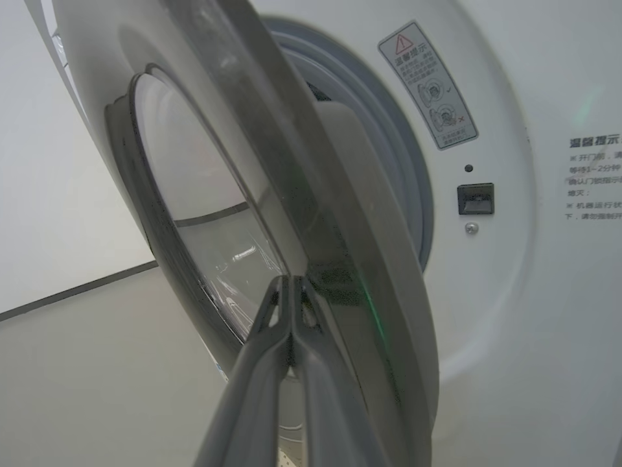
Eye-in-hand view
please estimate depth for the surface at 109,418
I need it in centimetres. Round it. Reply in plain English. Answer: Measured from the camera, the surface at 109,418 is 68 centimetres away.
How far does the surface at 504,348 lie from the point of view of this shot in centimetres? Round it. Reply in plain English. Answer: By my estimate, the surface at 504,348 is 23 centimetres from the camera.
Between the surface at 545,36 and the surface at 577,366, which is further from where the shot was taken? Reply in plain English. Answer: For the surface at 577,366 versus the surface at 545,36, the deeper object is the surface at 577,366.
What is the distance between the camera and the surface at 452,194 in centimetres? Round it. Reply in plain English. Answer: The camera sees the surface at 452,194 at a depth of 21 centimetres.
